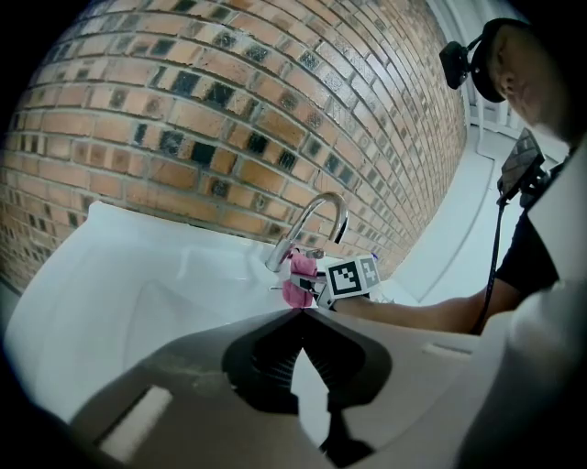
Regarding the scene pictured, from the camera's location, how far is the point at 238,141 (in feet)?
0.80

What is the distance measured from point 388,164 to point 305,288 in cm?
52.9

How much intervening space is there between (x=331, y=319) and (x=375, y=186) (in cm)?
53.7

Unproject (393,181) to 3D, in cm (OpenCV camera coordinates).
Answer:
(41.1, -23.6, 49.6)

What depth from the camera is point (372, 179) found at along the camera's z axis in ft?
1.47

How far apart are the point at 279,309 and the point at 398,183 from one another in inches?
26.97

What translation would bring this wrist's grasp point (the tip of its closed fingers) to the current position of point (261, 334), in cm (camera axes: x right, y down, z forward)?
(-2.6, -0.1, -4.7)

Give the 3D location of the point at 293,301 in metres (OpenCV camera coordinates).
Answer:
(-0.006, 0.159, 0.320)

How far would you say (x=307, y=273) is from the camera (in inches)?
13.10

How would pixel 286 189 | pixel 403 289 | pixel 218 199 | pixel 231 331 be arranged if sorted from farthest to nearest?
pixel 403 289 → pixel 286 189 → pixel 218 199 → pixel 231 331

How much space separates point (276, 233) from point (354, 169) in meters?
0.32

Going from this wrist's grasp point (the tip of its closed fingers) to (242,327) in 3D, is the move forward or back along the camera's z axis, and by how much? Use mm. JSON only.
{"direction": "back", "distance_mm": 40}

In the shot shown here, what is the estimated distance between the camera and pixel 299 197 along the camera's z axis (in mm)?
378

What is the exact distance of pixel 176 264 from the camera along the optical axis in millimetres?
239

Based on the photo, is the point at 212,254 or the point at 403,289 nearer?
the point at 212,254

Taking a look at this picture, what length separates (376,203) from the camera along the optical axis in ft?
1.73

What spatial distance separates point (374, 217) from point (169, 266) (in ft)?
2.37

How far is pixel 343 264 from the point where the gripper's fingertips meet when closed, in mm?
143

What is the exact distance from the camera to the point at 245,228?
1.193 ft

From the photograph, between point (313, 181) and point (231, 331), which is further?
point (313, 181)

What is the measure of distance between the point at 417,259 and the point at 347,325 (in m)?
1.50

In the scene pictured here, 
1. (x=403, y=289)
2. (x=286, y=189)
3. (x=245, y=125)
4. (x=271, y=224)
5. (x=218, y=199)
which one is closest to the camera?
(x=245, y=125)

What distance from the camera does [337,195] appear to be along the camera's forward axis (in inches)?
9.68

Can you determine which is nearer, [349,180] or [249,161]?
[249,161]

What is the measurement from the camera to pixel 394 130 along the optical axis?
360 millimetres

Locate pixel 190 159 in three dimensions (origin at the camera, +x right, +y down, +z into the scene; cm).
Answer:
(-21.8, -15.9, 22.1)

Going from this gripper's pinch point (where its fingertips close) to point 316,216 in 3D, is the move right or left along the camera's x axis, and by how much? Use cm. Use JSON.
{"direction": "right", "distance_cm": 5.9}
